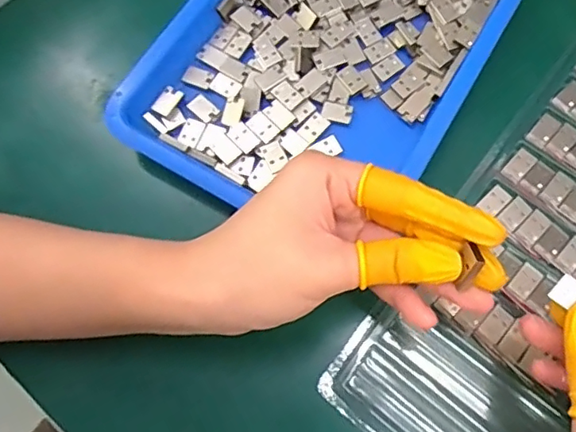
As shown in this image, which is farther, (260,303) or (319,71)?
(319,71)

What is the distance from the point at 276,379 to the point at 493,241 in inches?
5.77

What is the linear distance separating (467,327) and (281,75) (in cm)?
17.8

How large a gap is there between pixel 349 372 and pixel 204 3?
0.23 metres

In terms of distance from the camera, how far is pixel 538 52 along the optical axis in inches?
12.94

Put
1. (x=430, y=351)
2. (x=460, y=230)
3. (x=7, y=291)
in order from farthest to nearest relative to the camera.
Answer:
(x=430, y=351) > (x=7, y=291) > (x=460, y=230)

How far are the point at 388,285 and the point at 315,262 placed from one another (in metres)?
0.04

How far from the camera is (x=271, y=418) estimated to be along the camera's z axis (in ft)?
1.00

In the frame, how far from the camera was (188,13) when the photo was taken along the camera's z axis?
335 millimetres

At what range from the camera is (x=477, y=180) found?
1.010 feet

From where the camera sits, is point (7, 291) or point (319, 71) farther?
point (319, 71)

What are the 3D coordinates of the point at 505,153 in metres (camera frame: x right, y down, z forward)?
(0.126, -0.036, 0.308)

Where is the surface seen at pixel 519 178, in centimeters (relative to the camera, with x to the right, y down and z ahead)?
(13.1, -2.1, 30.1)

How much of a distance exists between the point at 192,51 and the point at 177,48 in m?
0.01

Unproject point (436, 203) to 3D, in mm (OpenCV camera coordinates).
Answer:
(60, -5, 219)

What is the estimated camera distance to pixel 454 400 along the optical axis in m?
0.29

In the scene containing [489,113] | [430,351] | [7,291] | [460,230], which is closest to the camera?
[460,230]

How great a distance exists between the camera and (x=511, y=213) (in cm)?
29.5

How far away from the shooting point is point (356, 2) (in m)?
0.34

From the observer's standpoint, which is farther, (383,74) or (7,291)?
(383,74)

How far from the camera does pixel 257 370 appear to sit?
0.31 m

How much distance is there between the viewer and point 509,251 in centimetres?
29.3
